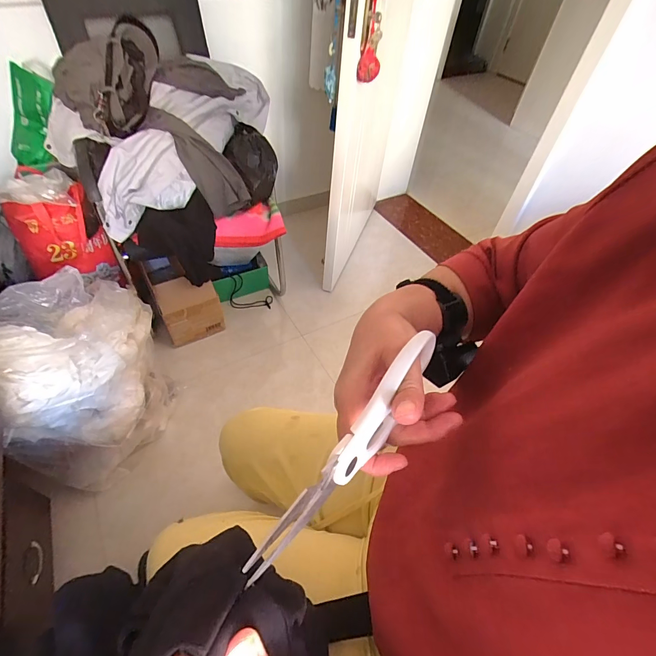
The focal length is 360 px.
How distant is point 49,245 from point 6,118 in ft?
1.321

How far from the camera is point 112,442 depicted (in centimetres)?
82.7

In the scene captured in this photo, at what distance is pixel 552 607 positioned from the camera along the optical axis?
0.591ft

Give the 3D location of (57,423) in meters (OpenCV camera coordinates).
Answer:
(-0.617, 0.218, 0.772)

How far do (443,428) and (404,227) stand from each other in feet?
5.998

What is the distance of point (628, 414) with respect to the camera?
19.2cm

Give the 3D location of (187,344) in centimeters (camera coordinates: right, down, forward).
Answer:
(-54.0, 6.3, 133.3)

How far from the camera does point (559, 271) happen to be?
0.266m

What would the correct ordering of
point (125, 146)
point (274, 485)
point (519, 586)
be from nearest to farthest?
1. point (519, 586)
2. point (274, 485)
3. point (125, 146)

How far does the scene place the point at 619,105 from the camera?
108.5 cm

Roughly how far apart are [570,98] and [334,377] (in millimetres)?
1100

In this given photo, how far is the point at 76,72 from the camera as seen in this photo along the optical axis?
86.2cm

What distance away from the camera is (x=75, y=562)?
2.716 ft

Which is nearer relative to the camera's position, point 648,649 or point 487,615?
point 648,649

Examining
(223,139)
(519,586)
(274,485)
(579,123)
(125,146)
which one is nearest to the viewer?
(519,586)

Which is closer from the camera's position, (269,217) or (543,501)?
(543,501)

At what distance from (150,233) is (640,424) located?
1.101 meters

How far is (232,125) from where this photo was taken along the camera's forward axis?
3.330 ft

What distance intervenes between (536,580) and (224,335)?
1311 millimetres

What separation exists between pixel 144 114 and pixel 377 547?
112.9cm

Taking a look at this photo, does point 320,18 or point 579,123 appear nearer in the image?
point 320,18

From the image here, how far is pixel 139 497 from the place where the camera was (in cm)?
99.8

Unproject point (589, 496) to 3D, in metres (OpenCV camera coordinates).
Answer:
(0.138, 0.090, 0.194)
